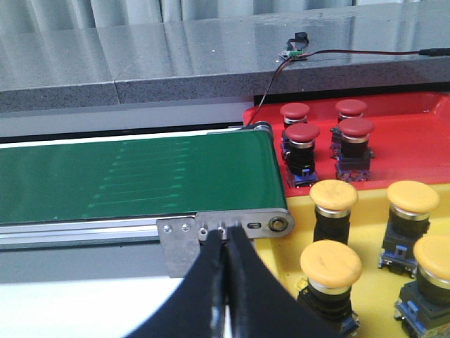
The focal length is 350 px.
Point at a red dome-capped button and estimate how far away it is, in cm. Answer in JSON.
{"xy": [300, 133], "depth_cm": 38.4}
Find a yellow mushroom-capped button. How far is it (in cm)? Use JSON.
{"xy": [328, 263], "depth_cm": 22.2}
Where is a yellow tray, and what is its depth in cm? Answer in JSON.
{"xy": [375, 292], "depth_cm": 28.8}
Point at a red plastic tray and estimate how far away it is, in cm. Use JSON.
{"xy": [410, 137], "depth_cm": 50.6}
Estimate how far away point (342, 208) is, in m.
0.273
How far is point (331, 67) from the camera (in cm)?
52.8
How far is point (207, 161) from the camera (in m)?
0.362
